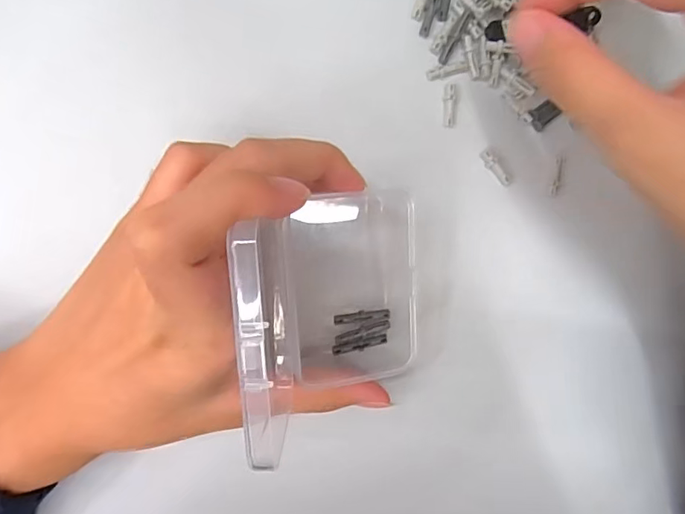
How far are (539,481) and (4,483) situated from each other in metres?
0.219

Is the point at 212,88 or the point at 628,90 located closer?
the point at 628,90

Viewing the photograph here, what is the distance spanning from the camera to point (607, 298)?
240 millimetres

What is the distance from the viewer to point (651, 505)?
0.248 m

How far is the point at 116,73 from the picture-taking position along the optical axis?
21.8 cm

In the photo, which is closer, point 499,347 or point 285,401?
point 285,401

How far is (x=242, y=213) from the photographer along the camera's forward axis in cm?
13.2

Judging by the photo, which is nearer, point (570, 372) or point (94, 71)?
point (94, 71)

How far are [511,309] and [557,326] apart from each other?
0.083ft

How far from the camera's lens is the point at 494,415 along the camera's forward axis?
0.780 feet

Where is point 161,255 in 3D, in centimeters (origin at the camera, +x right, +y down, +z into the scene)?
(-4.3, 0.0, 12.7)

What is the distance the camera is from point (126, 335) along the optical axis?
0.166m

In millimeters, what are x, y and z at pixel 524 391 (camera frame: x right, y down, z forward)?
(87, 64, 239)

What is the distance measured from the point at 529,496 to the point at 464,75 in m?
0.201

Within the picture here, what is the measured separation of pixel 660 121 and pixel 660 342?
5.57 inches

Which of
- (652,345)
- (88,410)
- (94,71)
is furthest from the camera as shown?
(652,345)

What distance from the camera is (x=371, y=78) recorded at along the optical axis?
23.0 centimetres

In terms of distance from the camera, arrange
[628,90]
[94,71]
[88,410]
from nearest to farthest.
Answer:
[628,90] < [88,410] < [94,71]

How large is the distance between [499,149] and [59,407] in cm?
20.2

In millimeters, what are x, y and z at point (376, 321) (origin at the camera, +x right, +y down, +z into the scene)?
(15, 28, 224)

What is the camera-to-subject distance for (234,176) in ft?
0.431

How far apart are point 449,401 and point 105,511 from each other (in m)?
0.154

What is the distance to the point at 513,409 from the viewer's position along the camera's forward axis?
0.238m
